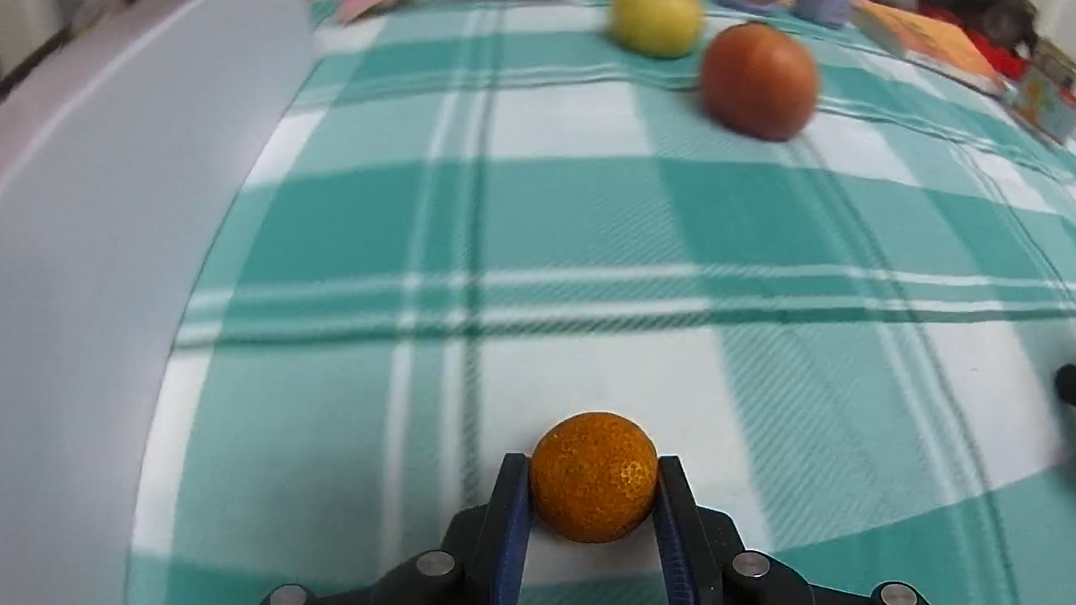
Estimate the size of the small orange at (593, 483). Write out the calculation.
Actual size ≈ 3.1 cm
Edge pixels: (593, 412), (593, 541)
Size in pixels = 541 − 412 = 129 px
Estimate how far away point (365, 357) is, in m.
0.15
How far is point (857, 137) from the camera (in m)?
0.26
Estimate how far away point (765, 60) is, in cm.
20.7
